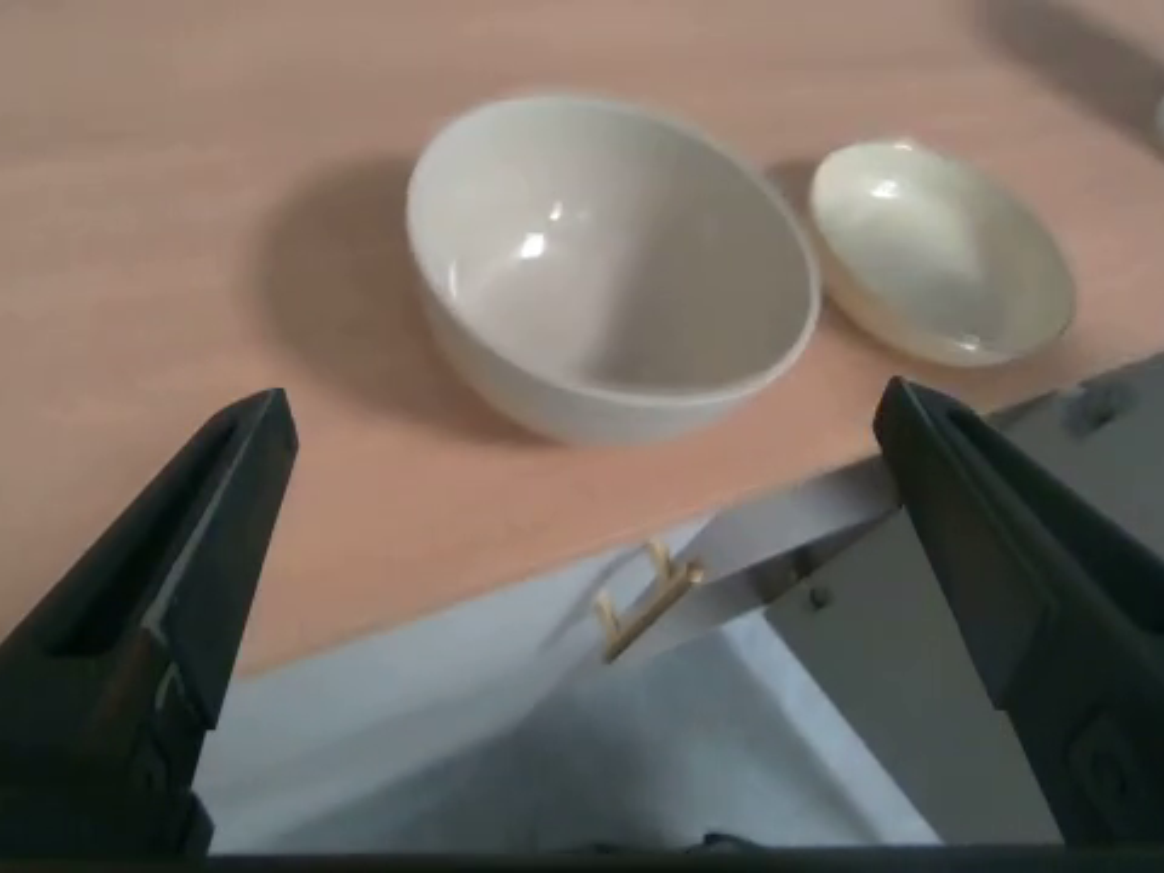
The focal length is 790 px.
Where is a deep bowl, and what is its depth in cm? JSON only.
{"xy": [605, 267], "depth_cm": 31.1}
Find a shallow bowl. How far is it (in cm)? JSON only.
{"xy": [944, 250], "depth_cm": 37.4}
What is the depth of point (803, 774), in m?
1.045
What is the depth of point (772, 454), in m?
0.299
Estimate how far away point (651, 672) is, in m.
1.071
